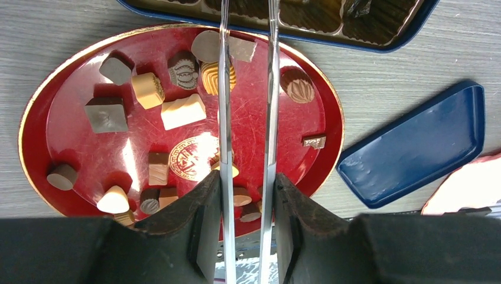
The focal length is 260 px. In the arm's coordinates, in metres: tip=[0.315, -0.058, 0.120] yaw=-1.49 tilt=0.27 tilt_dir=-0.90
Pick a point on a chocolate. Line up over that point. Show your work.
Chocolate: pixel (181, 63)
Spot straight below the gripper: (221, 86)
Gap right in the picture: about -0.029 m
Gap up in the picture: about 0.032 m
Picture right, in the arm's axes = (cos(yaw), sin(yaw)) = (cos(-1.49), sin(-1.49)) = (0.081, -0.997)
Picture up, in the arm's axes = (-sin(yaw), cos(yaw)) = (0.997, 0.081)
Move = gap right * picture right + gap up * picture up = -0.029 * (0.081, -0.997) + 0.032 * (0.997, 0.081) = (0.030, 0.032) m
New position = tip + move = (0.315, -0.058) + (0.030, 0.032) = (0.345, -0.026) m
Distance to move = sqrt(0.030^2 + 0.032^2) = 0.044 m
Already lined up (within 0.02 m)? 0.044 >= 0.02, so no
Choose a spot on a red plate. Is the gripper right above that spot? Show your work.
Red plate: pixel (107, 156)
Spot straight below the gripper: (221, 86)
Gap right in the picture: about -0.120 m
Gap up in the picture: about -0.064 m
Picture right, in the arm's axes = (cos(yaw), sin(yaw)) = (cos(-1.49), sin(-1.49)) = (0.081, -0.997)
Picture up, in the arm's axes = (-sin(yaw), cos(yaw)) = (0.997, 0.081)
Move = gap right * picture right + gap up * picture up = -0.120 * (0.081, -0.997) + (-0.064) * (0.997, 0.081) = (-0.074, 0.114) m
New position = tip + move = (0.315, -0.058) + (-0.074, 0.114) = (0.241, 0.056) m
Distance to move = sqrt((-0.074)^2 + 0.114^2) = 0.136 m
Lined up (within 0.02 m)? 0.136 >= 0.02, so no
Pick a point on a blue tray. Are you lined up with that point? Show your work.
Blue tray: pixel (428, 143)
Spot straight below the gripper: (221, 86)
Gap right in the picture: about 0.278 m
Gap up in the picture: about -0.121 m
Picture right, in the arm's axes = (cos(yaw), sin(yaw)) = (cos(-1.49), sin(-1.49)) = (0.081, -0.997)
Picture up, in the arm's axes = (-sin(yaw), cos(yaw)) = (0.997, 0.081)
Move = gap right * picture right + gap up * picture up = 0.278 * (0.081, -0.997) + (-0.121) * (0.997, 0.081) = (-0.098, -0.287) m
New position = tip + move = (0.315, -0.058) + (-0.098, -0.287) = (0.217, -0.345) m
Distance to move = sqrt((-0.098)^2 + (-0.287)^2) = 0.303 m
Lined up (within 0.02 m)? 0.303 >= 0.02, so no
